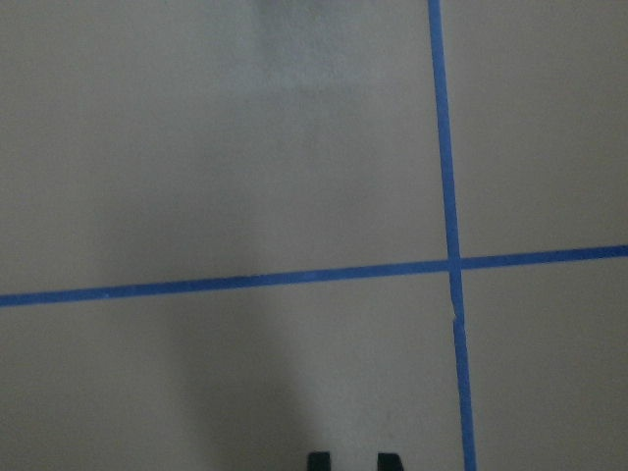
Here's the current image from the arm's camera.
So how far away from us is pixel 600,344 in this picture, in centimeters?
37.6 cm.

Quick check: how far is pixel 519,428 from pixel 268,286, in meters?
0.238 m.

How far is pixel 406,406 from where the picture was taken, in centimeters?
37.4 cm.

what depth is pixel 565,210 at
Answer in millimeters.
377 mm.

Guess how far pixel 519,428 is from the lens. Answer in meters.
0.374 m.

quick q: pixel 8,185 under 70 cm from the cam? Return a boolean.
True

